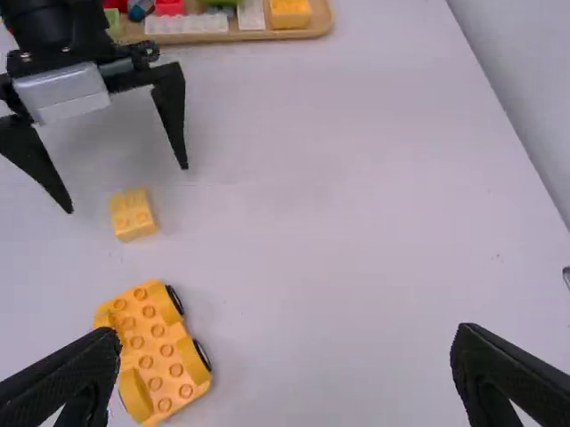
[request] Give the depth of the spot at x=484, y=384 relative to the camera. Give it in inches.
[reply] 3.2 in.
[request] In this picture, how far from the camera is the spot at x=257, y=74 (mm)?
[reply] 403 mm.
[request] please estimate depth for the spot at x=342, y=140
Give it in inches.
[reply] 14.7 in.
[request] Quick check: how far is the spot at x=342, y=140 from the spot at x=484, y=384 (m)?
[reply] 0.317 m.
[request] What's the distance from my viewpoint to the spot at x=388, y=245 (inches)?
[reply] 12.9 in.
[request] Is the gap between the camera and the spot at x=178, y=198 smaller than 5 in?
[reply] No.
